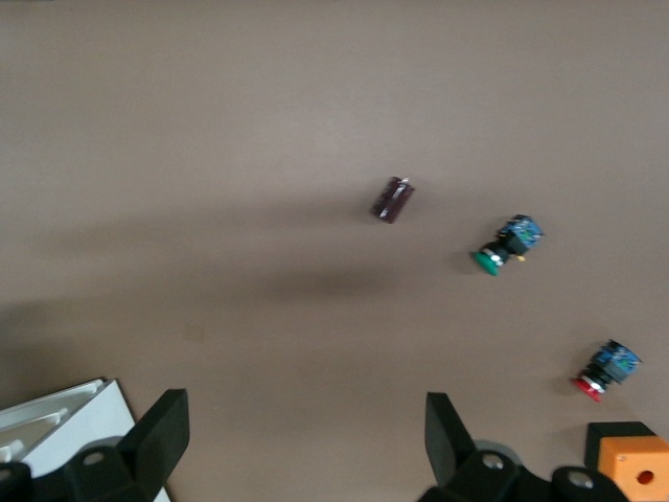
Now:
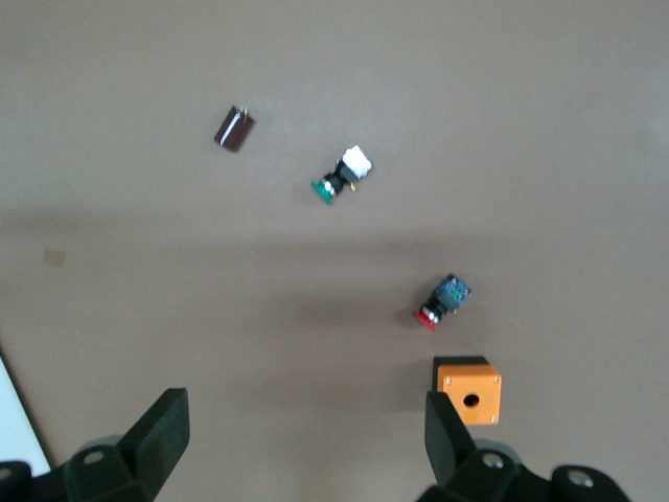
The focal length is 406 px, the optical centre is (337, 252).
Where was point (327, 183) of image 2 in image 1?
[493, 254]
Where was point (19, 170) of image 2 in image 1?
[161, 246]
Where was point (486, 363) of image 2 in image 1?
[652, 433]
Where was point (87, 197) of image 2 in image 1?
[231, 271]
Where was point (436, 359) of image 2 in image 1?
[592, 426]
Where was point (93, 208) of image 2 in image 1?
[237, 282]
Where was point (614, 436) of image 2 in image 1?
out of view
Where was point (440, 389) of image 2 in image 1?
[608, 464]
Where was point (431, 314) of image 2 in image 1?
[594, 383]
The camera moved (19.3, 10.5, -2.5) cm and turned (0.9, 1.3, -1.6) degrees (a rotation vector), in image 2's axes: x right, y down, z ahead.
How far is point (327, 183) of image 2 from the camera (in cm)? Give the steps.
Same point in image 1: (493, 254)
Lens distortion: small
Corrected for the turn = (493, 254) rotated by (-0.9, -1.3, 1.6) degrees = (482, 265)
Shift in x = 482 - 327 = 155 px
Pixels from centre = 482 - 337 = 145 px
Depth = (focal length · move right - pixels from centre · move ahead) / shift = (406 · 19.3 - 145 · (-2.5)) / 155 = (7835.8 - (-362.5)) / 155 = 8198.3 / 155 = 52.9 cm
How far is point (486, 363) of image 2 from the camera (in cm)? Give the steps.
Same point in image 1: (652, 433)
Lens distortion: small
Corrected for the turn = (652, 433) rotated by (-0.9, -1.3, 1.6) degrees = (635, 446)
Shift in x = 635 - 486 = 149 px
Pixels from centre = 635 - 337 = 298 px
Depth = (focal length · move right - pixels from centre · move ahead) / shift = (406 · 19.3 - 298 · (-2.5)) / 149 = (7835.8 - (-745)) / 149 = 8580.8 / 149 = 57.6 cm
